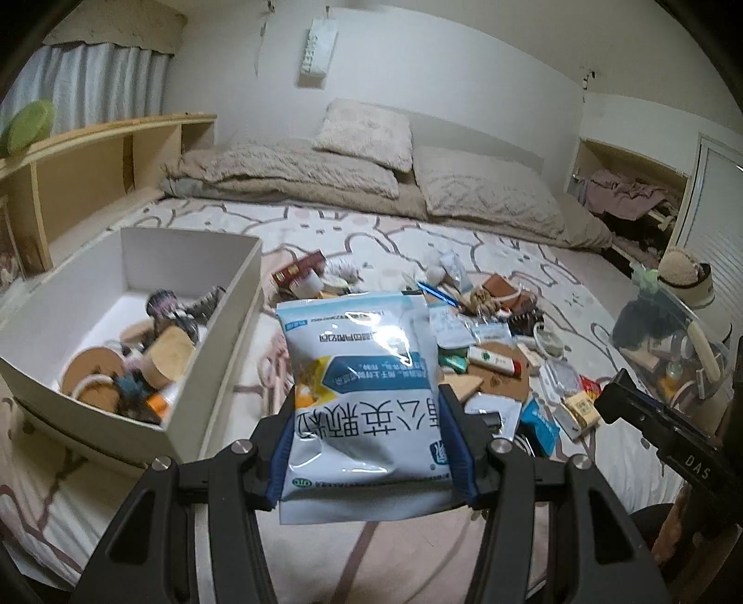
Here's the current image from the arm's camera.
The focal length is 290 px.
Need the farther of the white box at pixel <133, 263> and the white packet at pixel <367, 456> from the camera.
The white box, I'd say.
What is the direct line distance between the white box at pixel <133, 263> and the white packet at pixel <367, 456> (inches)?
It comes to 19.0 in.
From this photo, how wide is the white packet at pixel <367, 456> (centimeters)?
It's about 5.1 cm across.
